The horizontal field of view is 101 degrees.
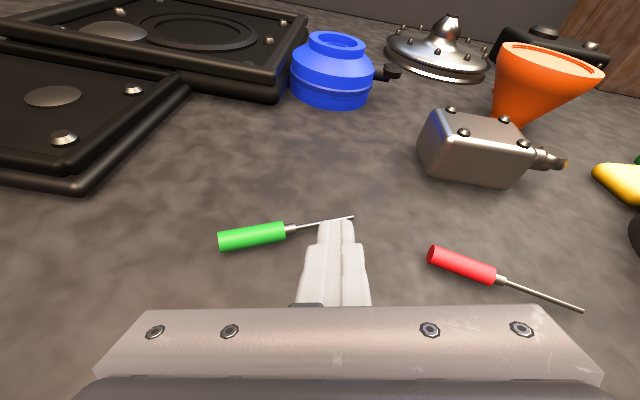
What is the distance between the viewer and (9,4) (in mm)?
836

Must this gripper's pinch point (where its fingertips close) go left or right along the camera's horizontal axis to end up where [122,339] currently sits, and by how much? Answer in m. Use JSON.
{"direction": "left", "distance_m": 0.062}

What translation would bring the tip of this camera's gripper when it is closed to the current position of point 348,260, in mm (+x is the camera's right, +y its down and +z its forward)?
(2, 6, -46)

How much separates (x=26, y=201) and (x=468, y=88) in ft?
3.785

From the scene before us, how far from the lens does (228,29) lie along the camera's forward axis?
828mm

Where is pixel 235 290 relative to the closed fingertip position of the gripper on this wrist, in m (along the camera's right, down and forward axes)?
(-0.112, 0.088, 0.153)

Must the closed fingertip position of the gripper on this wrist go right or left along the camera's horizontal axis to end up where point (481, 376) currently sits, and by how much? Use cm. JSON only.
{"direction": "right", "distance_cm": 2.3}

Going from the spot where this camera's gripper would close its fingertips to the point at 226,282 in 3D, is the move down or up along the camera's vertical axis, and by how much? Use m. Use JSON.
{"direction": "down", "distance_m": 0.080}

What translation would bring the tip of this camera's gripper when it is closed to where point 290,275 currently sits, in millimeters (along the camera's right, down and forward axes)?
(-48, 76, 177)

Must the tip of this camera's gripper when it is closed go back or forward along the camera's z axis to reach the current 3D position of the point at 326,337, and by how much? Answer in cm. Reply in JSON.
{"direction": "back", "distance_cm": 9.8}

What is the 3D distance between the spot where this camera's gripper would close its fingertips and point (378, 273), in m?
0.225

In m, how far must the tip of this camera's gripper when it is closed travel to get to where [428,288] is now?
0.257

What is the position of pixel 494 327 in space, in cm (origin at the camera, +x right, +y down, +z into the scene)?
(4.2, 3.0, 6.3)

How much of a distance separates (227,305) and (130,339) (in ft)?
0.836

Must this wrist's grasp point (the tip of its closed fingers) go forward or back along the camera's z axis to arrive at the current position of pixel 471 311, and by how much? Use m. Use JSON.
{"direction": "back", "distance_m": 0.094}

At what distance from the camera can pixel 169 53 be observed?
0.559 m

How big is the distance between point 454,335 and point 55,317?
377mm

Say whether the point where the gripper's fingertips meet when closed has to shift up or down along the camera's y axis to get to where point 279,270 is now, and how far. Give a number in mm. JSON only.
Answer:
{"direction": "down", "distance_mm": 71}

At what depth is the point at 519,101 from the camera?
2.235ft

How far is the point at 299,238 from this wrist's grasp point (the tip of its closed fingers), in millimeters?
225
